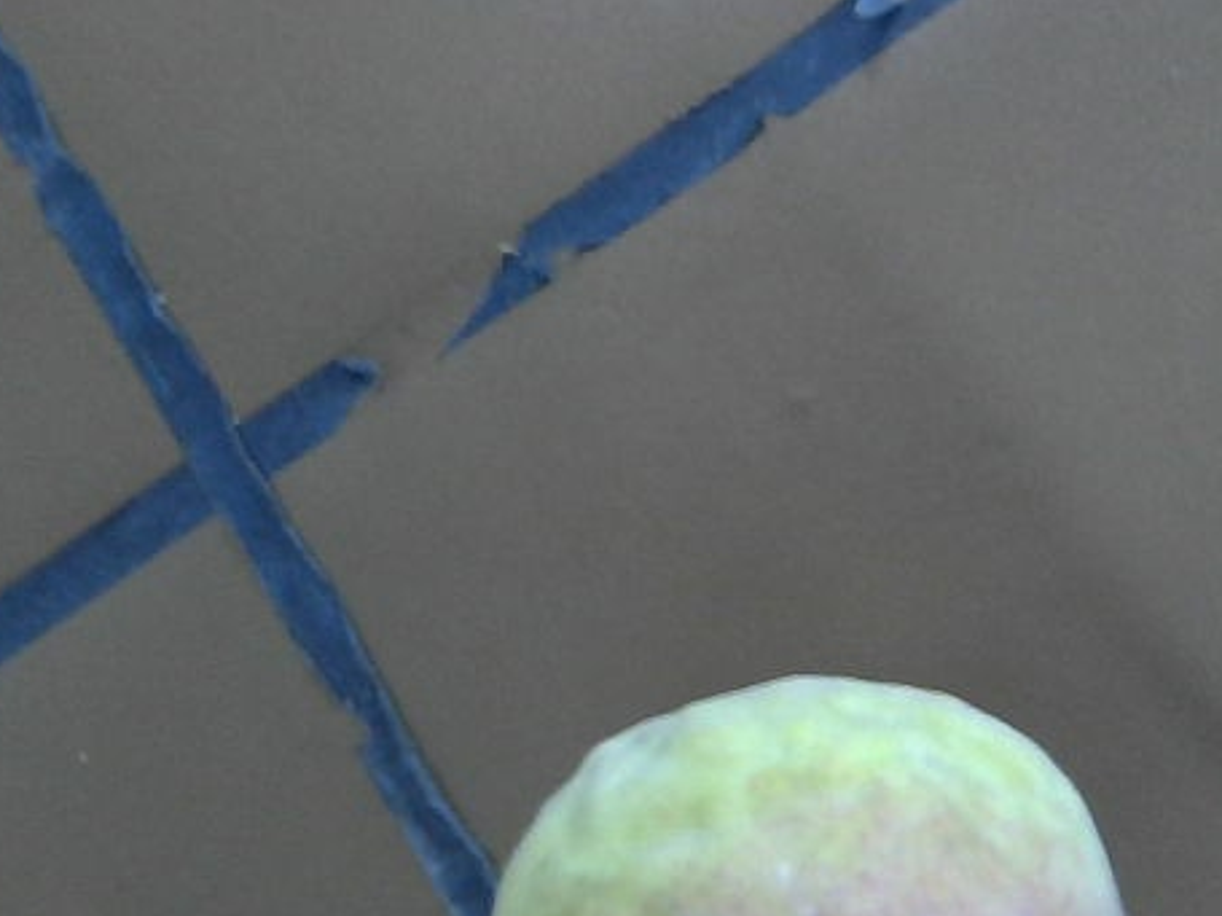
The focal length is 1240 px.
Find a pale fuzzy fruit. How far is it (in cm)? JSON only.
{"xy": [801, 850], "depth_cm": 13.0}
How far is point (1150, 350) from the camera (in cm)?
17.9
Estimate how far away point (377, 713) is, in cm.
19.0
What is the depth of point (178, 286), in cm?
20.1
